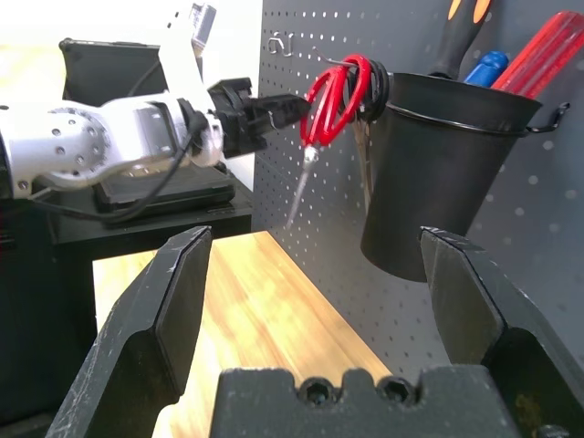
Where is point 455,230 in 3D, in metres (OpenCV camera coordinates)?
(0.100, 0.008, 0.214)

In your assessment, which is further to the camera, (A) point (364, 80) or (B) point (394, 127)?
(A) point (364, 80)

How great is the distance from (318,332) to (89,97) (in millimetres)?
1130

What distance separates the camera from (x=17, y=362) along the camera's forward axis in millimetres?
808

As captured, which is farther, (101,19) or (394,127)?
(101,19)

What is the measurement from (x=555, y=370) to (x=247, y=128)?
11.13 inches

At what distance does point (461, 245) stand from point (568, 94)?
0.187 m

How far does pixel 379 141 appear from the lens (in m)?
0.357

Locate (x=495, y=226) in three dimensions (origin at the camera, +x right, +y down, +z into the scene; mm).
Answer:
(154, 7, 267)

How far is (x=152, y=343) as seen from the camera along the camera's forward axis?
0.256ft

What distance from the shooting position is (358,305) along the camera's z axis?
0.429 metres

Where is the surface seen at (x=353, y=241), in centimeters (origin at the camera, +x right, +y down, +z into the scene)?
(7.6, 2.9, 42.3)

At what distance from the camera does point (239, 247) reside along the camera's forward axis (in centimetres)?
60.2

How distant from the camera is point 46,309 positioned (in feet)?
2.573

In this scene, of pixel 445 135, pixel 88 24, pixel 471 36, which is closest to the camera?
pixel 445 135

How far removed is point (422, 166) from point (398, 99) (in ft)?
0.134

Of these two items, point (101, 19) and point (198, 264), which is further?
point (101, 19)

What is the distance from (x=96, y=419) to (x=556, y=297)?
0.272m

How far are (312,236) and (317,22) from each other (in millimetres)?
275

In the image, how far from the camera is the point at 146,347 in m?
0.078

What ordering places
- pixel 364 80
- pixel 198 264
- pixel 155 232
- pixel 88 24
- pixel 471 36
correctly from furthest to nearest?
pixel 88 24 > pixel 155 232 > pixel 364 80 > pixel 471 36 > pixel 198 264

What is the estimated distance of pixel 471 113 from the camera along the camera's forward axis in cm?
18.1

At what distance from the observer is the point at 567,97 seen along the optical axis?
8.57 inches
